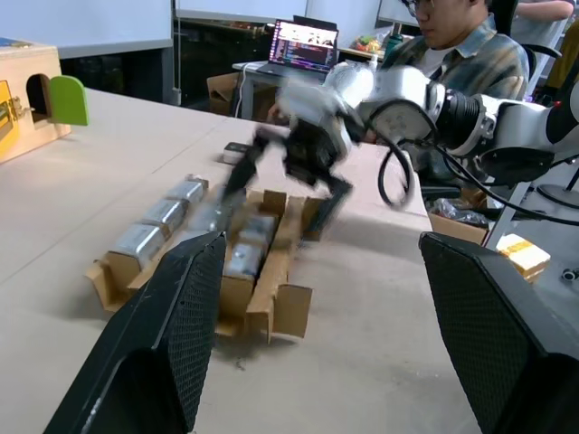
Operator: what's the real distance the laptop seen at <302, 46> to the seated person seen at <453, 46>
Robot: 0.888 meters
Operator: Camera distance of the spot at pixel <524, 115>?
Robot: 0.349 meters
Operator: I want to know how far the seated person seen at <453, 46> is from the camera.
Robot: 0.918 meters
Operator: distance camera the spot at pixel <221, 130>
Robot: 0.687 meters
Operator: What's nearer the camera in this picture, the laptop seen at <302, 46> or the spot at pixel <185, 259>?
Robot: the spot at pixel <185, 259>
